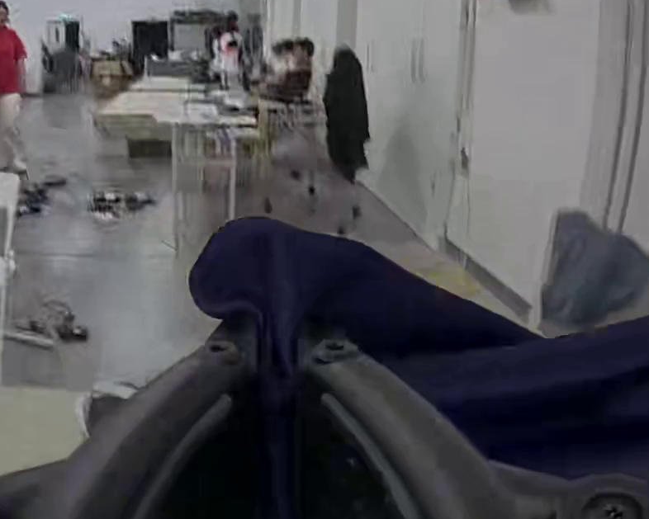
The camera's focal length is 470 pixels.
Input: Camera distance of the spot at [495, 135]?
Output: approximately 7.4 ft
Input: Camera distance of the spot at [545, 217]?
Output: approximately 6.5 ft
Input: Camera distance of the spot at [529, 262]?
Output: approximately 6.9 ft
